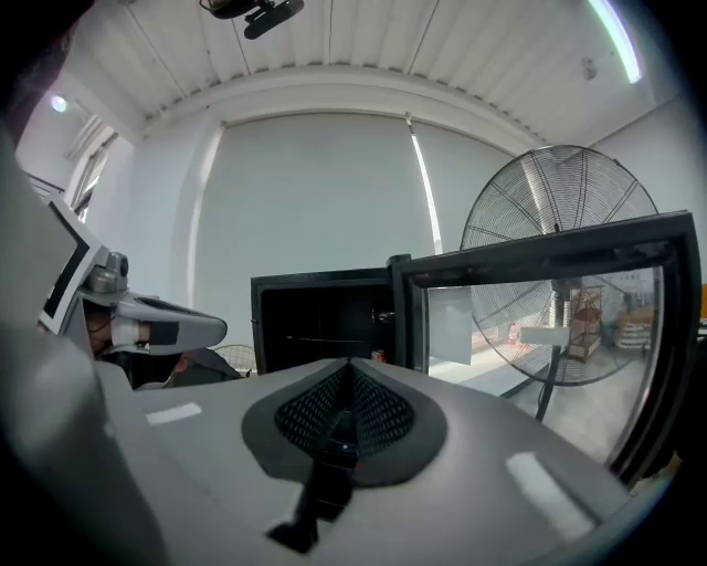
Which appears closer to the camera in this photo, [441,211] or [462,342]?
[462,342]

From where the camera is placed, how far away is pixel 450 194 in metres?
1.058

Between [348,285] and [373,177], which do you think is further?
[373,177]

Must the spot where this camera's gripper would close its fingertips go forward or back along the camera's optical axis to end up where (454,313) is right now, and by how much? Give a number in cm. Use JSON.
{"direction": "forward", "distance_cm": 11.1}

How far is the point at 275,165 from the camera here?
40.28 inches

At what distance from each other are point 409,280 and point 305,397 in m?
0.232

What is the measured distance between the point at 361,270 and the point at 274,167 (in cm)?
118.4

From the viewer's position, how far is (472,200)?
41.98 inches

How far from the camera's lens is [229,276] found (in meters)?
0.954

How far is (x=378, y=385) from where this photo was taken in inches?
3.20

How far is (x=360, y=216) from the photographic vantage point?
1014 millimetres

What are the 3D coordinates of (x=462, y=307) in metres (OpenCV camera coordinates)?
(0.156, 0.041, 0.207)

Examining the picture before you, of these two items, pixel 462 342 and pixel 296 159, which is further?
pixel 296 159

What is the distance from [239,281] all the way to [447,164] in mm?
1767

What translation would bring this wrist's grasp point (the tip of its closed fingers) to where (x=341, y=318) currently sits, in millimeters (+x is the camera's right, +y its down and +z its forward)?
(-28, 106, 540)

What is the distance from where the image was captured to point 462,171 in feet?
3.537

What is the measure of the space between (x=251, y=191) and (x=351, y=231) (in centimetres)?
78.1

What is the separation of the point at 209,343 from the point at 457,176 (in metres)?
1.623

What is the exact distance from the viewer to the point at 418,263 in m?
0.246

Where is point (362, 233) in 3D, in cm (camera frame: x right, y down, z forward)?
(7.4, -27.6, 100.6)

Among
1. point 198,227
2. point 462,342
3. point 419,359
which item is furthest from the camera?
point 198,227

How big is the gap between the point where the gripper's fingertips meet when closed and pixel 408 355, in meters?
0.194

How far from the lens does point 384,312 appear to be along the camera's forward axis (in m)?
0.379

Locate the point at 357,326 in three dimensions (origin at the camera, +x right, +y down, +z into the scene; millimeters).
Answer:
(26, 187, 637)

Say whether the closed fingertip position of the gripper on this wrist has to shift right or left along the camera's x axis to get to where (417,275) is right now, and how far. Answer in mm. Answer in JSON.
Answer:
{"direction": "right", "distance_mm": 110}

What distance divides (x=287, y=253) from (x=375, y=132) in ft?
3.842

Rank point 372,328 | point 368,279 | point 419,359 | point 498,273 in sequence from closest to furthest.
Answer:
point 498,273 < point 419,359 < point 368,279 < point 372,328
